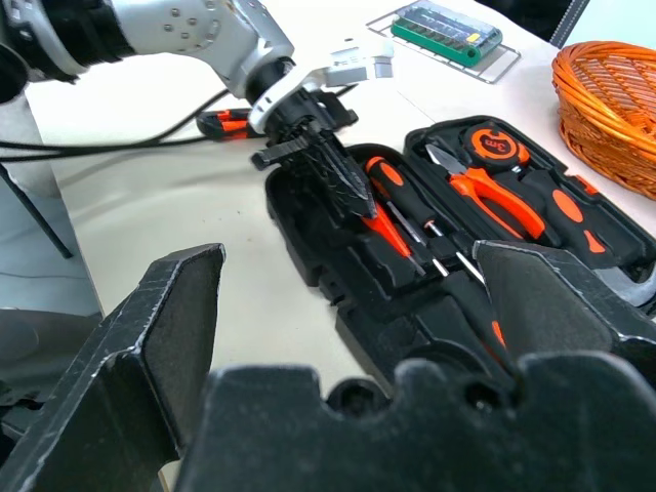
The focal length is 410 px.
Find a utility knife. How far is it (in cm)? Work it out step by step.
Location: (227, 122)
Edges: (225, 110), (227, 139)
Size in the image = √((227 - 225)² + (139 - 110)²) = 29 px
Real size ≈ 2.8 cm
Depth = focal length · real size / size in the image = 410 · 2.8 / 29 = 39.6 cm
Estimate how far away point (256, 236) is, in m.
0.310
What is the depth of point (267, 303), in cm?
27.3
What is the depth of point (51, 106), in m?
0.375
